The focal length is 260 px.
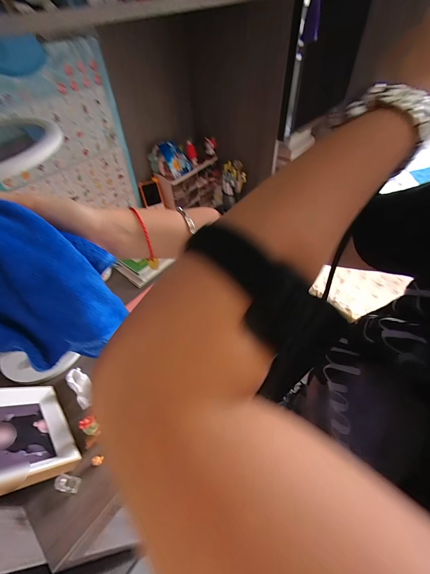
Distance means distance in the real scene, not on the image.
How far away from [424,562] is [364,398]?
0.13 m

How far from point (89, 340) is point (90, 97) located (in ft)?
2.17

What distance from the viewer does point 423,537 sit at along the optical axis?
8.5 centimetres

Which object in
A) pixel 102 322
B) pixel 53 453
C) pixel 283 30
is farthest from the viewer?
pixel 283 30

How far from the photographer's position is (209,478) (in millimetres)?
84

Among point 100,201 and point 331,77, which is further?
point 331,77

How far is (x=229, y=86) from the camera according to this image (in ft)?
2.58

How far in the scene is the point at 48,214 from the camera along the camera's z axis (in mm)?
208

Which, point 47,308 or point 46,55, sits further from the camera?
point 46,55

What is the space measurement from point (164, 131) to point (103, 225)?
31.17 inches

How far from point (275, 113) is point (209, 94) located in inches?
12.23

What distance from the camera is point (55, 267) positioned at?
7.71 inches

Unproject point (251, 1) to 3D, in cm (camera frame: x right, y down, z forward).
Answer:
(6.9, -55.1, 45.4)

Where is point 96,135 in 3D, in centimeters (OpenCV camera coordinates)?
(-31.8, -40.6, 64.1)

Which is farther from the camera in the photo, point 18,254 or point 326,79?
point 326,79

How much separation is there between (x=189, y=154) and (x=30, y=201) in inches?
29.91

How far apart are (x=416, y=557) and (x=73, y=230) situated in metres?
0.26

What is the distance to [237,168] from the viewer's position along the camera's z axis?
2.790 feet

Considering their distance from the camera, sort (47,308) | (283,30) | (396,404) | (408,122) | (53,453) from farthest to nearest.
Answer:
(283,30)
(53,453)
(47,308)
(396,404)
(408,122)

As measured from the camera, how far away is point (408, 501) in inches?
3.64

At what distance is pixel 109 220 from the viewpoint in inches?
9.25

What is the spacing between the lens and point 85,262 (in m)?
0.21

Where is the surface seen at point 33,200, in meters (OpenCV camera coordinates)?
(-0.151, -0.072, 0.201)
